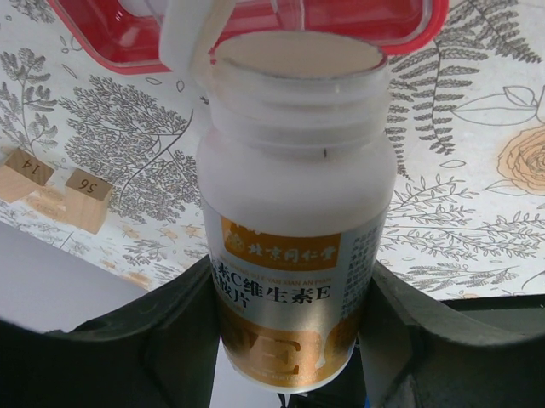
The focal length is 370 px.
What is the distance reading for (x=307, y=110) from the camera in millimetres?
67

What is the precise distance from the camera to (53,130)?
216 millimetres

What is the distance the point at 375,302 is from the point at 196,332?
0.05 meters

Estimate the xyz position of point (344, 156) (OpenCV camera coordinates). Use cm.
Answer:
(1.5, -1.0, 7.3)

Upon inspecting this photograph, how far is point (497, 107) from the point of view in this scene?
0.12 meters

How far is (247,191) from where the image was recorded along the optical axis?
0.07 m

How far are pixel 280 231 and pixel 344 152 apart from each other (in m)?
0.02

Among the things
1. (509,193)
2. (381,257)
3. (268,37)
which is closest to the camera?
(268,37)

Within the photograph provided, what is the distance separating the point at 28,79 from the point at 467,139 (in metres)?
0.20

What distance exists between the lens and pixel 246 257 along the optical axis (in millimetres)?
86

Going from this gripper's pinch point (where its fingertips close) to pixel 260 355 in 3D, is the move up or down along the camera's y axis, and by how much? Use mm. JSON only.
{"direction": "down", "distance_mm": 25}

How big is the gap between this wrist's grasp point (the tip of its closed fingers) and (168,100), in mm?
86

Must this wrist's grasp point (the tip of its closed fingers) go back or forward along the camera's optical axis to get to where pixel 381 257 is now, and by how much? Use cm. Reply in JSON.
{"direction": "forward", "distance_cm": 7.7}

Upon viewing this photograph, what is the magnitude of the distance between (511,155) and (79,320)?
545mm

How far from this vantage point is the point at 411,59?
113 mm

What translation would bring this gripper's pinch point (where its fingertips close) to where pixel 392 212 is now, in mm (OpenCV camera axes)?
(54, -16, 35)

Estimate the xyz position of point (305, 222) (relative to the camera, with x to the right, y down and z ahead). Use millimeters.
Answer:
(7, 4, 75)

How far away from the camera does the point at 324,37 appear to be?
82 millimetres

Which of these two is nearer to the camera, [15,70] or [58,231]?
[15,70]

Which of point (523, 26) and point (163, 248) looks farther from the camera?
point (163, 248)

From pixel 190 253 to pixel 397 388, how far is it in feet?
0.86

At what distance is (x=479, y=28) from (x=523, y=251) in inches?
5.07

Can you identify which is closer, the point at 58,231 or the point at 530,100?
the point at 530,100

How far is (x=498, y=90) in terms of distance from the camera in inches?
4.41

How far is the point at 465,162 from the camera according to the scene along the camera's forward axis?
141 millimetres

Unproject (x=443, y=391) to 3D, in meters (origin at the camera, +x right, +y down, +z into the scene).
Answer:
(0.029, 0.031, 0.059)

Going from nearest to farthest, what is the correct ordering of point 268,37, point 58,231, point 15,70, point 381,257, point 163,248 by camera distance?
point 268,37, point 15,70, point 381,257, point 163,248, point 58,231
